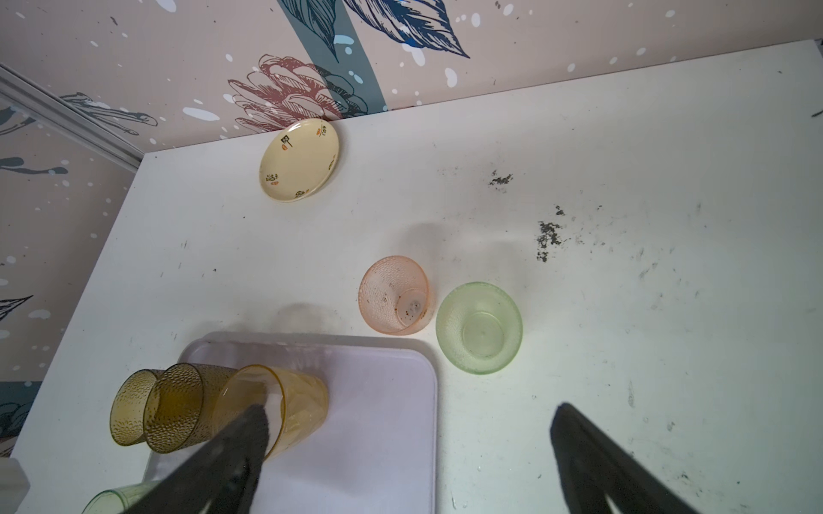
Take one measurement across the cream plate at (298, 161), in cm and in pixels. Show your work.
Real size ≈ 15.0 cm
Opposite edges: (271, 196), (329, 123)
Size in the image = √((329 - 271)² + (196 - 123)²) = 93 px
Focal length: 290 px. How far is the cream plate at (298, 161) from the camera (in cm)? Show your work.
Depth = focal length · real size / size in the image = 290 · 15.0 / 93 = 46.8 cm
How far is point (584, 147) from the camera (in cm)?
35.6
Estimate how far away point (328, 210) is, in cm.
44.3
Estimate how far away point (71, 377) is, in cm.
48.8
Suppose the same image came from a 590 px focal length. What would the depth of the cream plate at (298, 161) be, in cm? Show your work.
Depth = focal length · real size / size in the image = 590 · 15.0 / 93 = 95.2 cm
